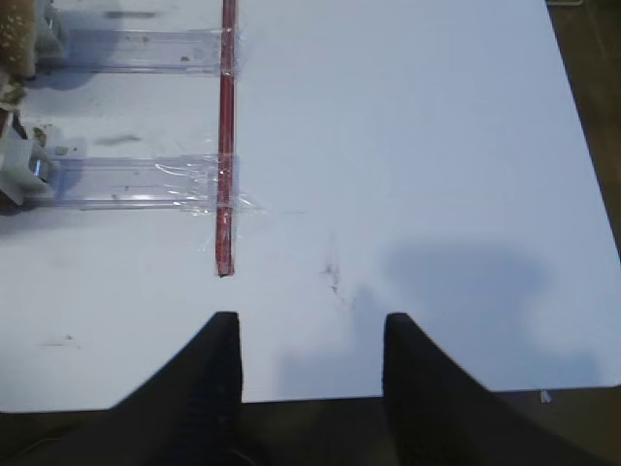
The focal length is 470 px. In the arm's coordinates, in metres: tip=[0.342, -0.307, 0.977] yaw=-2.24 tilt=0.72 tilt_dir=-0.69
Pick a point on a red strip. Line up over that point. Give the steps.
Red strip: pixel (225, 149)
Going straight down, the gripper lands at: (305, 370)
Error right in the image ≈ -0.058 m
Error up in the image ≈ 0.147 m
Image right, in the arm's axes = (cos(yaw), sin(yaw)) = (cos(-2.24), sin(-2.24)) = (-0.620, -0.784)
Image up, in the arm's axes = (-sin(yaw), cos(yaw)) = (0.784, -0.620)
Move = error right * image right + error up * image up = -0.058 * (-0.620, -0.784) + 0.147 * (0.784, -0.620) = (0.151, -0.046) m
Target = tip + move = (0.342, -0.307) + (0.151, -0.046) = (0.493, -0.353) m
Length of the move = sqrt(0.151^2 + (-0.046)^2) = 0.158 m
Lined up to begin with (within 0.02 m)? 0.158 >= 0.02, so no
